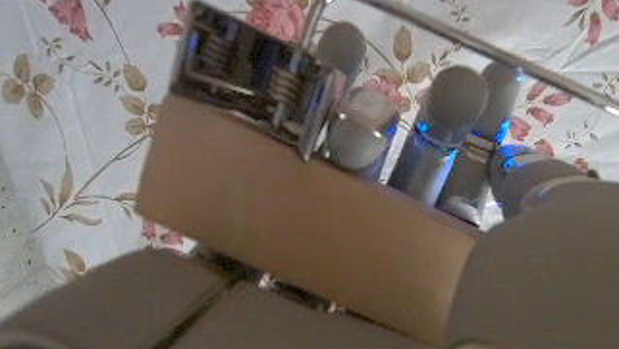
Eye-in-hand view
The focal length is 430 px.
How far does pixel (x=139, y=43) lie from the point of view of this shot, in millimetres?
About 427 mm.

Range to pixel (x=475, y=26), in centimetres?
About 36.2 cm.

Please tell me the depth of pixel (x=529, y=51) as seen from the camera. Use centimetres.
About 35.7 cm.

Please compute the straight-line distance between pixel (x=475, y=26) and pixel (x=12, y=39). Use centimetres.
About 41.0 cm.

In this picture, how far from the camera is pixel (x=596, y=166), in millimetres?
About 368 mm.

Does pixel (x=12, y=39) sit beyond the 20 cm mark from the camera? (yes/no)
Yes.

